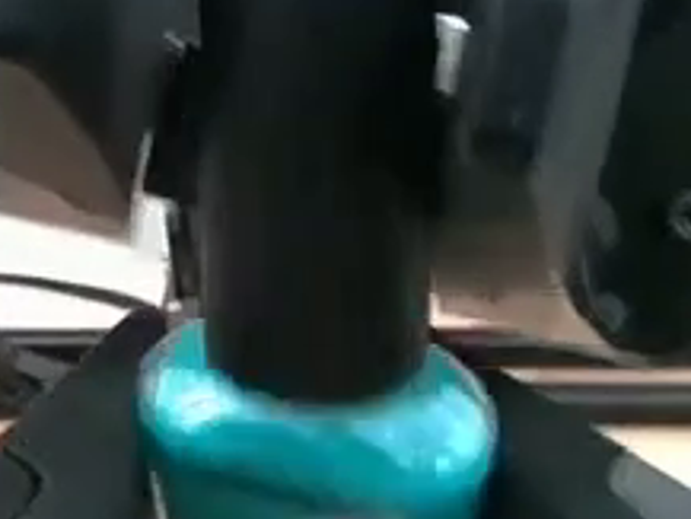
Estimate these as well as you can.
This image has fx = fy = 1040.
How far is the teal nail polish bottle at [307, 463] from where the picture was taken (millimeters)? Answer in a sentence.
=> From the viewpoint of this photo, the teal nail polish bottle at [307, 463] is 77 millimeters away.
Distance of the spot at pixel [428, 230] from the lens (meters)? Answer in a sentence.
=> Relative to the camera, the spot at pixel [428, 230] sits at a depth of 0.081 meters.
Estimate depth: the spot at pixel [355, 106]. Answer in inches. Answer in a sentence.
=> The z-distance from the camera to the spot at pixel [355, 106] is 2.8 inches.
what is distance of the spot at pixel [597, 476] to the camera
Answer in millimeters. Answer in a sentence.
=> In camera coordinates, the spot at pixel [597, 476] has a depth of 75 millimeters.
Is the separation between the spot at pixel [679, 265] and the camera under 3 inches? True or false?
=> false
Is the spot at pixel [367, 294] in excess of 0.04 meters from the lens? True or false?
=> true
